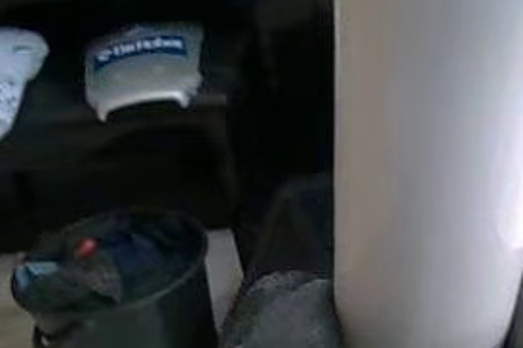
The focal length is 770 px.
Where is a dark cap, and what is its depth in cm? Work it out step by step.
Location: (147, 69)
Opposite edges: (84, 79), (200, 59)
Size in pixels = √((200 − 84)² + (79 − 59)²) = 118 px
Real size ≈ 16.7 cm
Distance from the camera = focal length × real size / size in pixels = 770 × 16.7 / 118 = 109.0 cm
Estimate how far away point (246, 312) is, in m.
0.087
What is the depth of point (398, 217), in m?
0.072
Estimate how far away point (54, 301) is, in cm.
100.1
